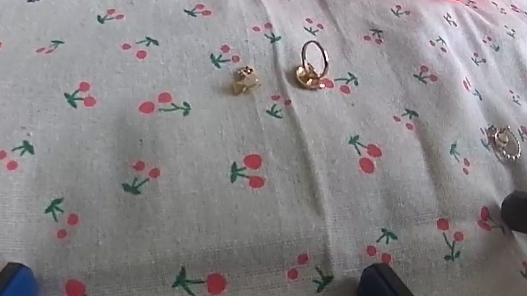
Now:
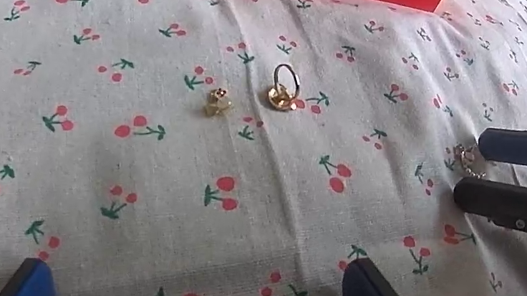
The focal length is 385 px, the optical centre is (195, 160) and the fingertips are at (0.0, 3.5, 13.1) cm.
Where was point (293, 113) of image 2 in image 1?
[322, 92]
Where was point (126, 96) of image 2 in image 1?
[150, 73]
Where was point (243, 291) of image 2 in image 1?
[269, 272]
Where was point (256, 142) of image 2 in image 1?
[283, 120]
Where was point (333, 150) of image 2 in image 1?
[363, 130]
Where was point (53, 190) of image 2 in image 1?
[74, 165]
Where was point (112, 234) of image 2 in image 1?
[133, 210]
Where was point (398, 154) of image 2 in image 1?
[429, 134]
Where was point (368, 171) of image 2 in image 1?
[399, 151]
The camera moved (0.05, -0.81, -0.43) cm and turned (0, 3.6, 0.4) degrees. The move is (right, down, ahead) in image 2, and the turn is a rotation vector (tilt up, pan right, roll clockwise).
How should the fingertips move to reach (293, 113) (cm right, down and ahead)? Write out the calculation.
Match in image 1: (322, 92)
Lens distortion: too large to triangulate
Depth ≈ 15.6 cm
Right of the camera = (x - centre x) · depth / focal length = (293 - 195) · 15.6 / 385 = 4.0 cm
Down from the camera = (y - centre y) · depth / focal length = (113 - 160) · 15.6 / 385 = -1.9 cm
From the fingertips = (right, down, depth) - fingertips = (4.0, -1.9, 15.6) - (0.0, 3.5, 13.1) = (4.0, -5.4, 2.5) cm
Between the fingers? no
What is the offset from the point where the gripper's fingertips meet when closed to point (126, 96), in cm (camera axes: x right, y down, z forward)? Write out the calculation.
Match in image 1: (150, 73)
Lens distortion: small
With the camera's turn undone = (150, 73) rotated by (0, -3.6, -0.4) degrees = (125, 73)
Parallax in y = 73 - 96 = -23 px
Pixels from centre = 73 - 160 = -87 px
Depth = (focal length · move down - pixels from centre · move ahead) / parallax = (385 · (-0.81) - (-87) · (-0.43)) / (-23) = (-311.85 - 37.41) / (-23) = -349.26 / (-23) = 15.2 cm
Right of the camera = (x - centre x) · depth / focal length = (126 - 195) · 15.2 / 385 = -2.7 cm
Down from the camera = (y - centre y) · depth / focal length = (96 - 160) · 15.2 / 385 = -2.5 cm
From the fingertips = (right, down, depth) - fingertips = (-2.7, -2.5, 15.2) - (0.0, 3.5, 13.1) = (-2.7, -6.0, 2.1) cm
Between the fingers? no
